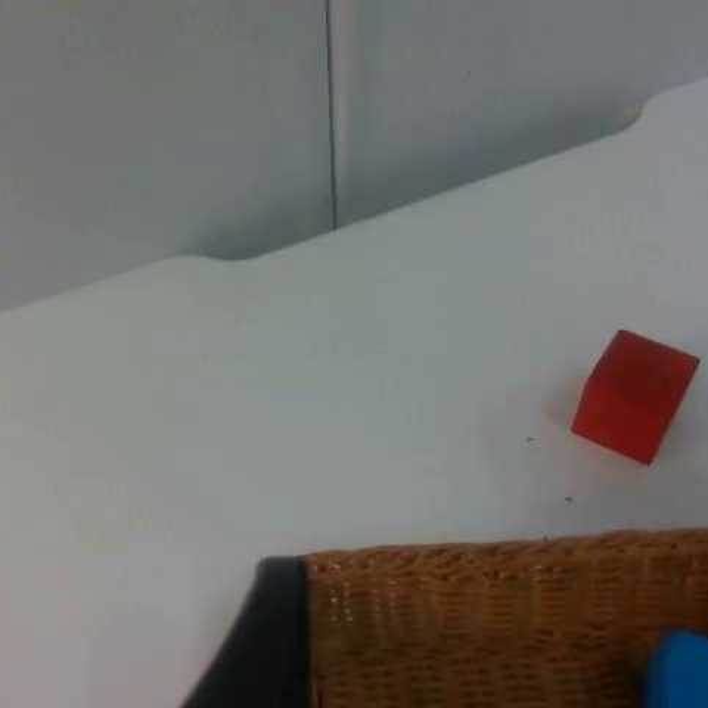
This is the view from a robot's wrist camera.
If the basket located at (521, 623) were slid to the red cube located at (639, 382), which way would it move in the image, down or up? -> Up
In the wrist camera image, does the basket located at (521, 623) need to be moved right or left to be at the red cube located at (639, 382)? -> Right
